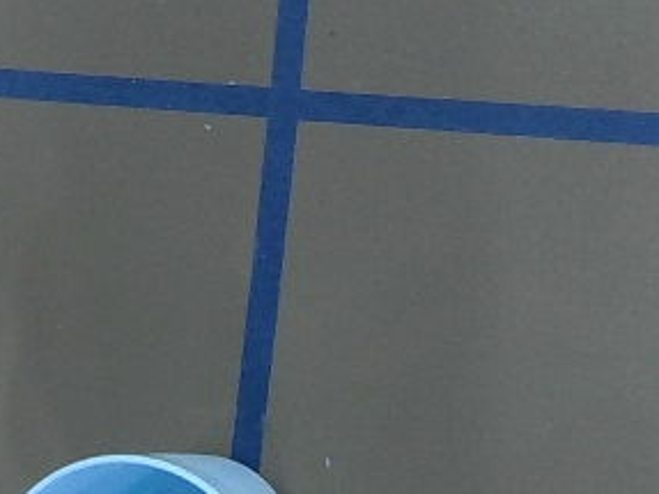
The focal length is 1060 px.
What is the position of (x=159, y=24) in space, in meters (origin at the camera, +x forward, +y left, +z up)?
(0.351, 0.057, 0.075)

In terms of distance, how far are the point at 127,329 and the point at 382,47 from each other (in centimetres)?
12.4

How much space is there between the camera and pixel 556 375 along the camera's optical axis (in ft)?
1.07

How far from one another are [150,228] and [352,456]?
9.8cm

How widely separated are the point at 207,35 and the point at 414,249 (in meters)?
0.10

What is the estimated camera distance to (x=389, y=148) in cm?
33.8

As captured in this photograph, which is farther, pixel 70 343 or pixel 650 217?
pixel 70 343

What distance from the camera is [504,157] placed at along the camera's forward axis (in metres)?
0.33

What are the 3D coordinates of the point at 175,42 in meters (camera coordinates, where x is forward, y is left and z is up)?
(0.350, 0.051, 0.068)

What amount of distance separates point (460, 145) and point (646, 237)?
6.2 centimetres

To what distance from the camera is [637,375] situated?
0.33 m

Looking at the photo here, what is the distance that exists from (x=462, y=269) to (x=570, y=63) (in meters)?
0.07

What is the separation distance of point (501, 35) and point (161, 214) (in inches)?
4.83

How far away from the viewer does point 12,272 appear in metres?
0.35

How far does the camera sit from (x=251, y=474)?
0.33 metres

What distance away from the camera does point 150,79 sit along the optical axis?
1.150 ft

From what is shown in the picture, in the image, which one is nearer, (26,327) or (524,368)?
(524,368)

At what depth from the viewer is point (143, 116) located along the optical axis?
35.0 centimetres

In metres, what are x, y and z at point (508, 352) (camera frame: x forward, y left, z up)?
(0.330, -0.054, -0.032)

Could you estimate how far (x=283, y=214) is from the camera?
1.121 feet

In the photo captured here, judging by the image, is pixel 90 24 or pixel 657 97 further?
pixel 90 24
